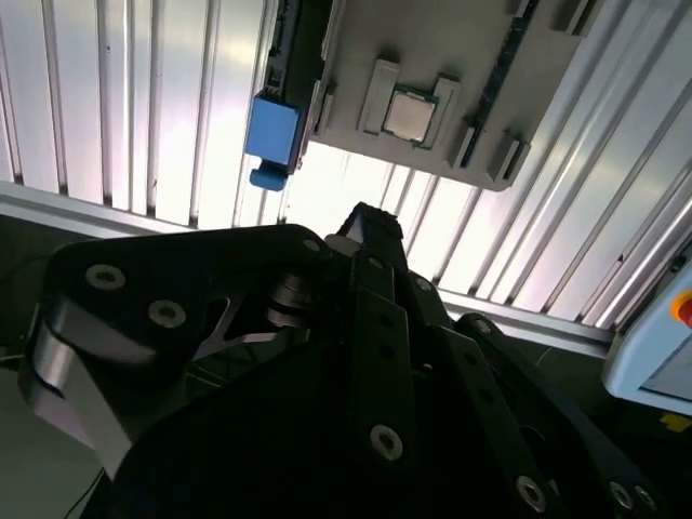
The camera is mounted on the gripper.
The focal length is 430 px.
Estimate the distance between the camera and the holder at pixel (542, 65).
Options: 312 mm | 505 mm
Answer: 312 mm
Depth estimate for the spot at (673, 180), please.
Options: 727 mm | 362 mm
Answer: 362 mm
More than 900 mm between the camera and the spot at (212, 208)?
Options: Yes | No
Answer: No
